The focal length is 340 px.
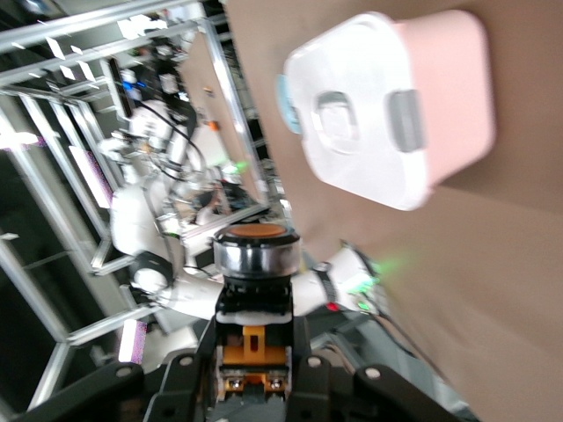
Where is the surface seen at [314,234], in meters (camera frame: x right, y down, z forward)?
(0.129, 0.091, 1.424)

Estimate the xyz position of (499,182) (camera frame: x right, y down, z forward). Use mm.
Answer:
(298, -41, 466)

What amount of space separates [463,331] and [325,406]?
71.3 cm

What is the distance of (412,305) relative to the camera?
84.9 cm

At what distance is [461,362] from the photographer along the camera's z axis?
734 millimetres

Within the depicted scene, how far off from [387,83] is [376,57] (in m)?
0.03

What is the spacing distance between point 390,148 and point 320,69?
174 mm

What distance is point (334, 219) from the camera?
3.725 ft

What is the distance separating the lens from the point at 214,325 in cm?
14.3

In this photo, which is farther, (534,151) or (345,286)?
(345,286)

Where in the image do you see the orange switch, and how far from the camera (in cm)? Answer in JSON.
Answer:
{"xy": [255, 290], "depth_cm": 13.2}

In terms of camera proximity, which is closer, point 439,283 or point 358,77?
point 358,77

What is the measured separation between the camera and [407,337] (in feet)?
3.10

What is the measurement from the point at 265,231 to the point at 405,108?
27.8 centimetres

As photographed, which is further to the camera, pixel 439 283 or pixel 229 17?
pixel 229 17

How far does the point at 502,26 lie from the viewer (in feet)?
1.25

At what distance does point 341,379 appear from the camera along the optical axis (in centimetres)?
11.4

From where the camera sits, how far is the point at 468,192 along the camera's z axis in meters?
0.53
